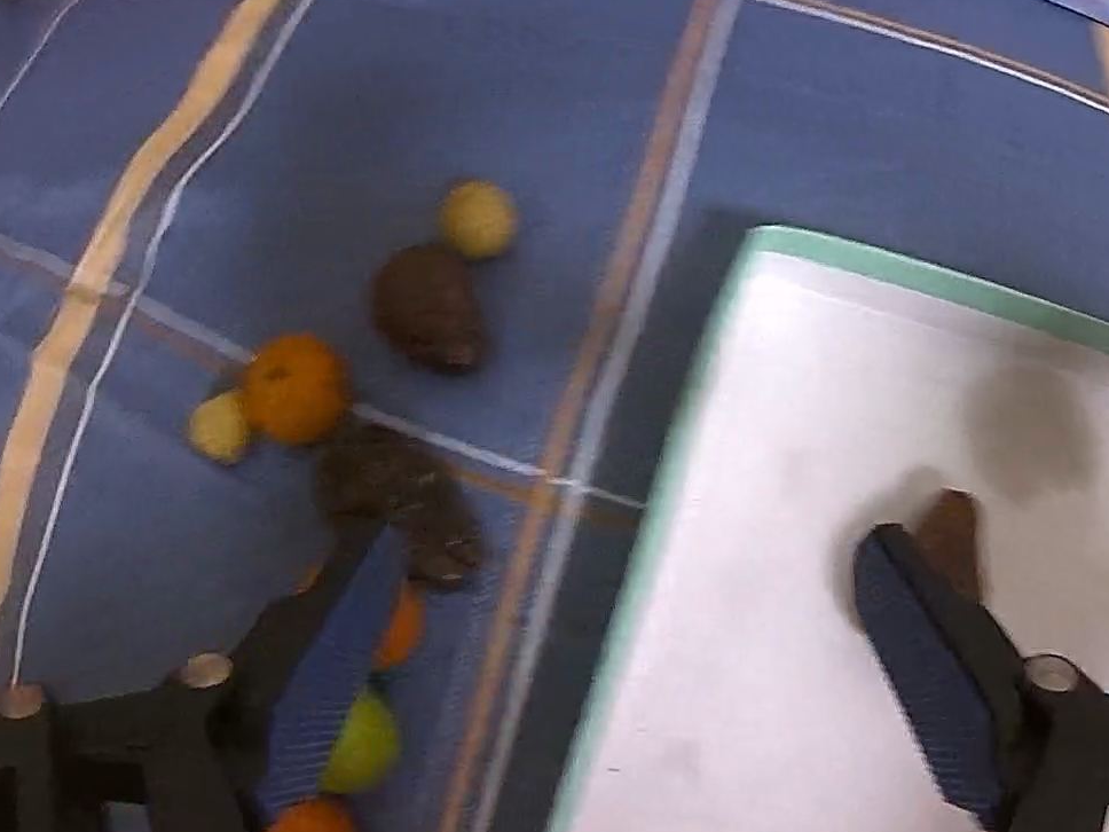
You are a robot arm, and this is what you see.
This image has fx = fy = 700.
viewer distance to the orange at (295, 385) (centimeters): 19.9
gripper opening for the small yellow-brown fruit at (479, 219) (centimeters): 2.6
